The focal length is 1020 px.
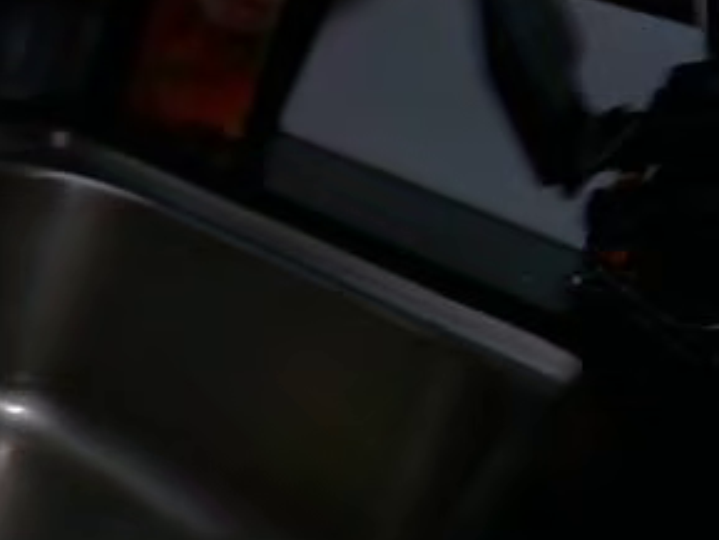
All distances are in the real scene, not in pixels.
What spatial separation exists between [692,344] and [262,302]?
48.7cm

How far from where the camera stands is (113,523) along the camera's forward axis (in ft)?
1.83

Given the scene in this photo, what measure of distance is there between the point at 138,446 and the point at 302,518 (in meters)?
0.10

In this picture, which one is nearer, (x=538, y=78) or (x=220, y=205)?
(x=538, y=78)

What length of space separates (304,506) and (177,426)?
3.34 inches

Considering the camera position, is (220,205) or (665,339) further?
(220,205)

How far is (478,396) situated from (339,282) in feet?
0.31

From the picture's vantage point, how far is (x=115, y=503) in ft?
1.88

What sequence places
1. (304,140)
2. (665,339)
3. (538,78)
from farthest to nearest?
1. (304,140)
2. (538,78)
3. (665,339)

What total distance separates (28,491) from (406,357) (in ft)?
0.72

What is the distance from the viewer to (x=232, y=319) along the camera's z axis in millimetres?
579

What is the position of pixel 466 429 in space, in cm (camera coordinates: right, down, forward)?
(5.3, 8.1, 54.9)

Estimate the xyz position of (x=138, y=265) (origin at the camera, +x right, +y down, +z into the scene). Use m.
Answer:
(-0.130, -0.002, 0.589)

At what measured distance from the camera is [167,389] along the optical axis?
0.59 metres

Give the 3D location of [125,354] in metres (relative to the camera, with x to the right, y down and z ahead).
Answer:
(-0.138, 0.050, 0.594)

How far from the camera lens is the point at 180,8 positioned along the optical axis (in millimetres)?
655

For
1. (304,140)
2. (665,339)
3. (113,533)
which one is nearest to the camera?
(665,339)

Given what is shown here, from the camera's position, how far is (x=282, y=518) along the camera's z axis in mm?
575

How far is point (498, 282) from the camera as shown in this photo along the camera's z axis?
0.58 m

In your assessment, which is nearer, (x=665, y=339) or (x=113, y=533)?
(x=665, y=339)

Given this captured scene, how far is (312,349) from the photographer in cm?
57.0

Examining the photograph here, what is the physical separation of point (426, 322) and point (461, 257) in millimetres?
57

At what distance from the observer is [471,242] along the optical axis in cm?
62.9
